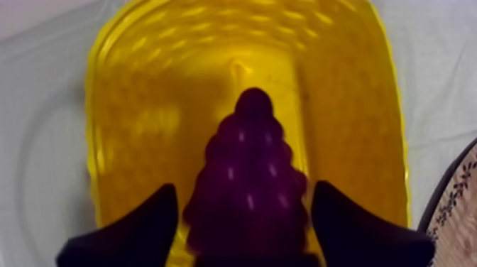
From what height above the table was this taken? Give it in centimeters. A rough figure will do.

26

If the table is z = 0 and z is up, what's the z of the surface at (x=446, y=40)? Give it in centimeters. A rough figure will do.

0

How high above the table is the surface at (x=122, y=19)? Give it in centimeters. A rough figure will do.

11

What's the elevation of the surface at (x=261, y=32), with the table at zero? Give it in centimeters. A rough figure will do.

3

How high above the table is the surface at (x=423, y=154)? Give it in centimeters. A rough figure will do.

0

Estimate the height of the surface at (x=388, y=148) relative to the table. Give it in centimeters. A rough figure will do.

10

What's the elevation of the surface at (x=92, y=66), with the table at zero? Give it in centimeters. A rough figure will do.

11

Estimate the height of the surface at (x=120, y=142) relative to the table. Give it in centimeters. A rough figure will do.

8

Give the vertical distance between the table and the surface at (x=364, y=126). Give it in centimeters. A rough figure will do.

8

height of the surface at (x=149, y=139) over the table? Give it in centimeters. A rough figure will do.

4

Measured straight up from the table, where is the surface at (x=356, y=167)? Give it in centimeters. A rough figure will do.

6

